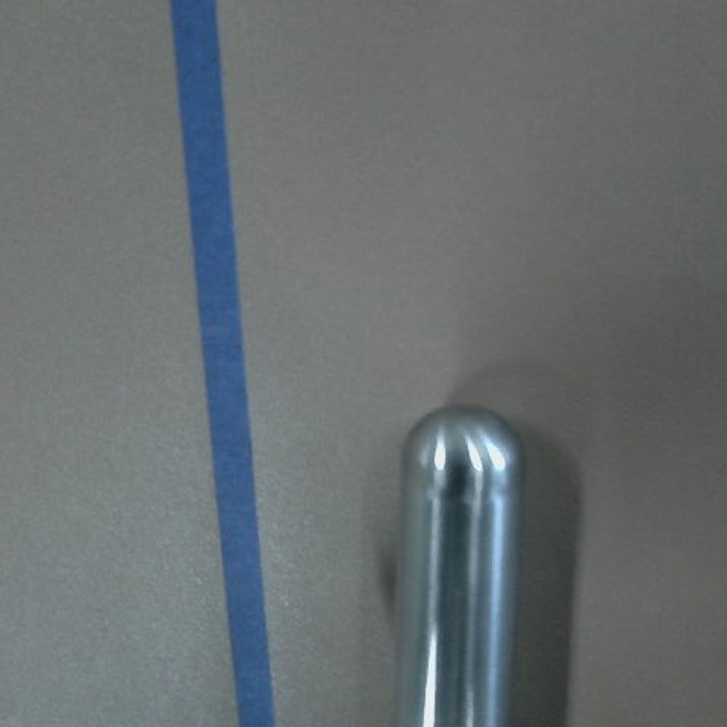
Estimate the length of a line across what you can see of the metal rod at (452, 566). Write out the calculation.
Physical span: about 2.2 cm
Endpoints: (400, 565), (515, 569)
Apparent span = sqrt((515 - 400)^2 + (569 - 565)^2) = 115 px
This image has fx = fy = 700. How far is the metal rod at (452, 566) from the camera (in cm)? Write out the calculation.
Depth = focal length * physical span / apparent span = 700 * 2.2 / 115 = 13.4 cm
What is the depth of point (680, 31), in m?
0.122
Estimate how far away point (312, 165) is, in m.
0.141
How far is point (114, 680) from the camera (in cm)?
18.4
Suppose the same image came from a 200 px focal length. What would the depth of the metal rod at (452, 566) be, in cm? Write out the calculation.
Depth = focal length * physical span / apparent span = 200 * 2.2 / 115 = 3.8 cm
